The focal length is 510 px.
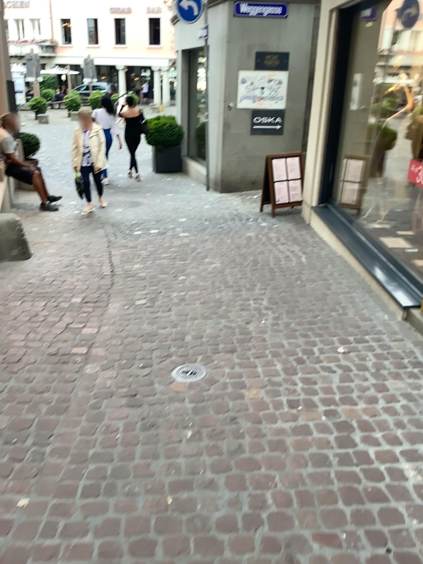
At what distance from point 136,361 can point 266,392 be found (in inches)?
33.7

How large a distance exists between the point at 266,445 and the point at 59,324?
1906 millimetres

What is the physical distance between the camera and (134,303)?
13.4 feet

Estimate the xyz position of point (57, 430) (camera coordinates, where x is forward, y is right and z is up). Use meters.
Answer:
(2.48, -0.75, -0.72)

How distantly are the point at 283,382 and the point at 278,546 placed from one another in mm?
1153

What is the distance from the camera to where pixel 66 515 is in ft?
6.46

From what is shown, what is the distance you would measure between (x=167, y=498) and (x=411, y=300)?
95.4 inches

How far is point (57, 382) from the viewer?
2.91 m

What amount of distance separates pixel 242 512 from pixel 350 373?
1297mm

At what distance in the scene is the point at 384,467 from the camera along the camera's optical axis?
2.24m

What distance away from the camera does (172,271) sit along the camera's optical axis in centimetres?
483

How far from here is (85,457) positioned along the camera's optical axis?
7.54 ft

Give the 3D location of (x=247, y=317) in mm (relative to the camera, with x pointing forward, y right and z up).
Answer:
(3801, 265, -265)

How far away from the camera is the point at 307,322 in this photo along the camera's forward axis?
3708mm

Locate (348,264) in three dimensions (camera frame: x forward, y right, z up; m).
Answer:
(4.94, 1.32, 0.17)

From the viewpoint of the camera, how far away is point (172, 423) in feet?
8.36

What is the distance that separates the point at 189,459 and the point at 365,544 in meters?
0.79

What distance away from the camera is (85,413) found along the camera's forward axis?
2631 millimetres

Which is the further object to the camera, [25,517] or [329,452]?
[329,452]
